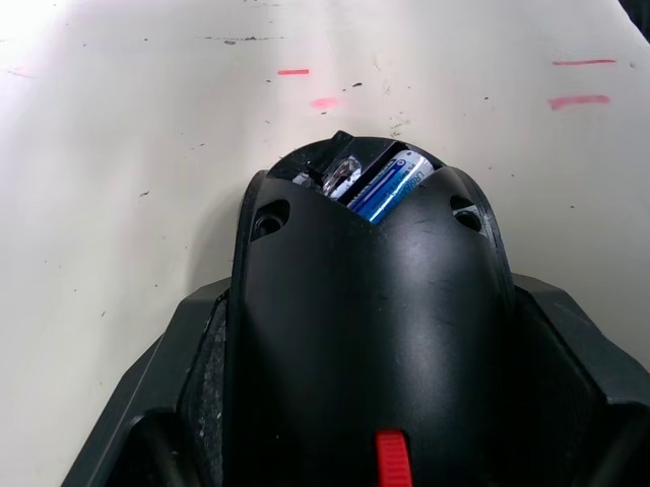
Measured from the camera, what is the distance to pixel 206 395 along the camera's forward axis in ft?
0.207

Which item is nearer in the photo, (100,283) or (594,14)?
(100,283)

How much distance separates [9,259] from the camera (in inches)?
4.32

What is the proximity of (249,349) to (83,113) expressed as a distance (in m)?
0.115

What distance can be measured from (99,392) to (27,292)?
36mm

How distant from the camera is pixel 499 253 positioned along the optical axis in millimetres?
85

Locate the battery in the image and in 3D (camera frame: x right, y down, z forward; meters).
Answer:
(388, 185), at (0.014, -0.013, 0.089)

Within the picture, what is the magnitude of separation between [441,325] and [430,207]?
27 mm

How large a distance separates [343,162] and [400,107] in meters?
0.052

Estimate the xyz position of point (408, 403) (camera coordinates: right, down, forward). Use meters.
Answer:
(0.014, 0.028, 0.068)

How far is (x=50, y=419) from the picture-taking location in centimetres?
9.0

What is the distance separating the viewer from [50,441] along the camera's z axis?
8.7 centimetres

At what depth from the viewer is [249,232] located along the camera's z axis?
86mm

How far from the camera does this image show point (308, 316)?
0.239 ft

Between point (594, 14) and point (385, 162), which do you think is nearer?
point (385, 162)

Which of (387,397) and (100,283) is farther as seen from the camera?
(100,283)

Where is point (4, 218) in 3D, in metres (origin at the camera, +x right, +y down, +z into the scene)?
(-0.095, -0.007, 0.116)

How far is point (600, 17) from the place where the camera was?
156mm
